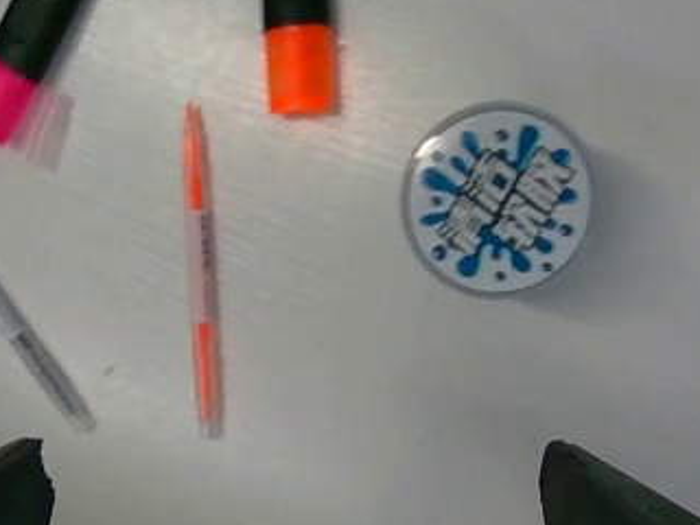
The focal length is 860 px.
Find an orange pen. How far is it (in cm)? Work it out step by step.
Location: (197, 145)
Edge pixels: (192, 103), (211, 437)
Apparent size = sqrt((211 - 192)^2 + (437 - 103)^2) = 335 px
Real size: about 14.6 cm
Distance from the camera = focal length * real size / apparent size = 860 * 14.6 / 335 = 37.5 cm
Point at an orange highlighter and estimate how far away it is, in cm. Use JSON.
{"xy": [298, 29], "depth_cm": 33.4}
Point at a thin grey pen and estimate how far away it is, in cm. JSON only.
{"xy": [27, 342], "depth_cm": 39.9}
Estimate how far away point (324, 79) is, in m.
0.339
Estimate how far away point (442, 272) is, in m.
0.284
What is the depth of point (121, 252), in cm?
38.3
